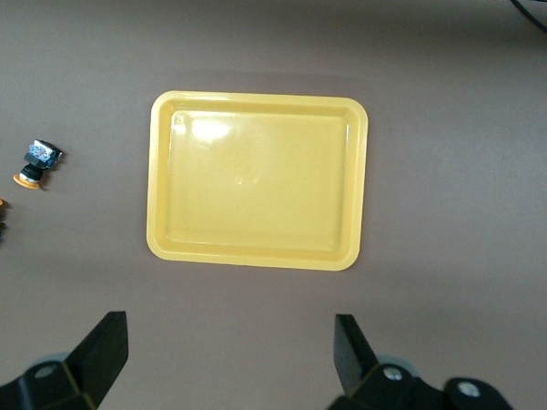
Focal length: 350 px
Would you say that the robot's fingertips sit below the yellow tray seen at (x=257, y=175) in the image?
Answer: yes
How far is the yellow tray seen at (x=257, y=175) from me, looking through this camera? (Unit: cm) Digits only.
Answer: 56.9
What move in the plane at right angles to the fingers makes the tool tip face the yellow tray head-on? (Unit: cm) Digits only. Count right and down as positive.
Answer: (1.3, -4.0)
